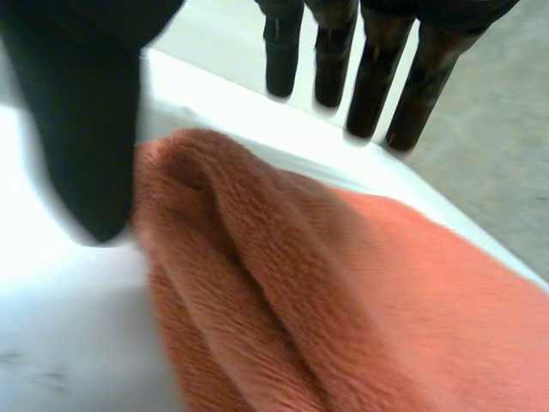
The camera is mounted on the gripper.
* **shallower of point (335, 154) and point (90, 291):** Point (90, 291).
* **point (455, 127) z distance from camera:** 71.4 centimetres.
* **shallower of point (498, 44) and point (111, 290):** Point (111, 290).
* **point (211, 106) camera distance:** 43.8 centimetres.
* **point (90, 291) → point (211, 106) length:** 34.5 centimetres.
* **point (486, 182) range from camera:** 64.0 centimetres.
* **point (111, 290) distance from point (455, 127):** 76.1 centimetres.
